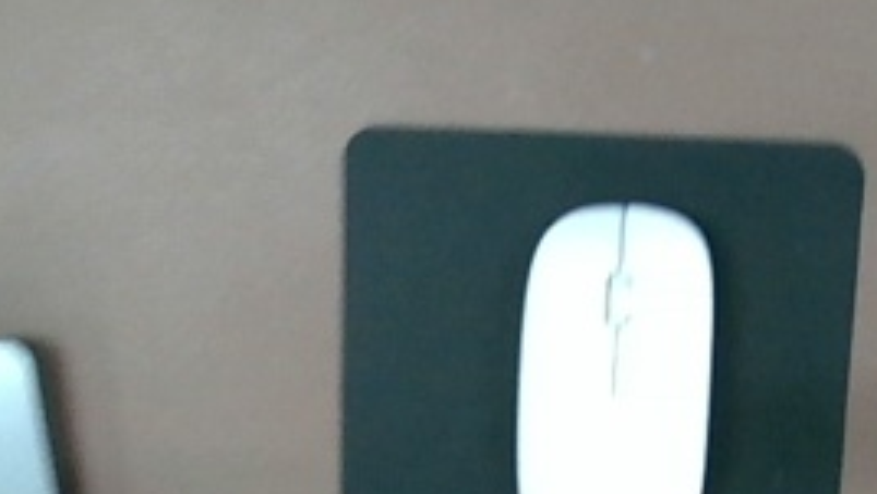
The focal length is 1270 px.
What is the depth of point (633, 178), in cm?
39.8
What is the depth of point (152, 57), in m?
0.41
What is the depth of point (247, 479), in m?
0.43
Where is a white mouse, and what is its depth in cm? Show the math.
Location: (616, 315)
Edge pixels: (518, 386), (708, 386)
Span in the image = 708 - 518 = 190 px
Real span: about 5.8 cm
Depth = focal length * real span / span in the image = 1270 * 5.8 / 190 = 38.8 cm
